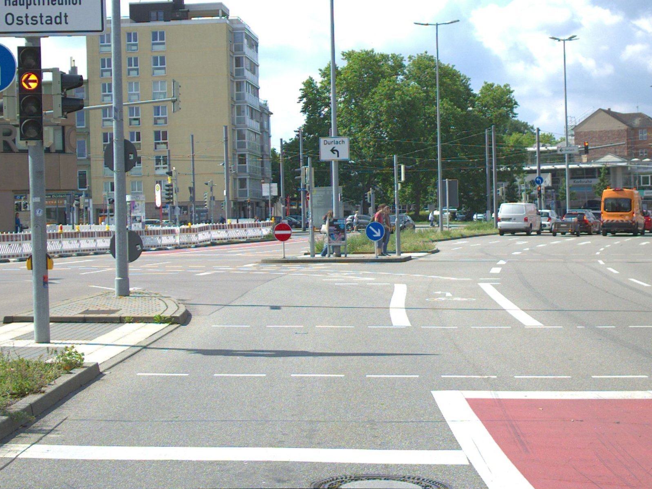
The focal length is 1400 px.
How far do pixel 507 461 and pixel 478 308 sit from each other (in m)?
14.2

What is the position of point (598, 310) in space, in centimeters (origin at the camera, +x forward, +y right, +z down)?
(2242, 435, 105)

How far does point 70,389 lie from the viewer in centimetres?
1134

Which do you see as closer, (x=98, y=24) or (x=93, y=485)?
(x=93, y=485)

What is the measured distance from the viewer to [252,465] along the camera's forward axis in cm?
845

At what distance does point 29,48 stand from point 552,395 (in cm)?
787

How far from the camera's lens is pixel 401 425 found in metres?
10.2

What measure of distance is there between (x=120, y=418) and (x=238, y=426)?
101cm

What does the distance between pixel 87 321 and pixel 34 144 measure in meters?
50.0

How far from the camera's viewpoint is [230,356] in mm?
15084

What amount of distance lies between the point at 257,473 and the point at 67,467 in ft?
3.68

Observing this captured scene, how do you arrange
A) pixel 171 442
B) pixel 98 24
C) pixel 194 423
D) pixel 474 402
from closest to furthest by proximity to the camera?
pixel 171 442
pixel 194 423
pixel 474 402
pixel 98 24

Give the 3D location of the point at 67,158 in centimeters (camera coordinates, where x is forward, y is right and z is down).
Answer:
(6849, -1275, -420)

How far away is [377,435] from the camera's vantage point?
9702 millimetres

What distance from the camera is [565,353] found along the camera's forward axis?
1552cm

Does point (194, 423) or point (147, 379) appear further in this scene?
point (147, 379)

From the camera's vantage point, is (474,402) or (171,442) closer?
(171,442)

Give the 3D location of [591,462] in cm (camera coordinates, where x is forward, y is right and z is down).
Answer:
(858, 162, 132)

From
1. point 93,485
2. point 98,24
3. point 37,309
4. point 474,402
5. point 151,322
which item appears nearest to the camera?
point 93,485

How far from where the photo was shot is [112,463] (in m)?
8.53

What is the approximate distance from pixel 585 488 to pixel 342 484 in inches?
53.6

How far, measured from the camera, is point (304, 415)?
10587mm

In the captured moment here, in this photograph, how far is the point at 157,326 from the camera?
61.4ft
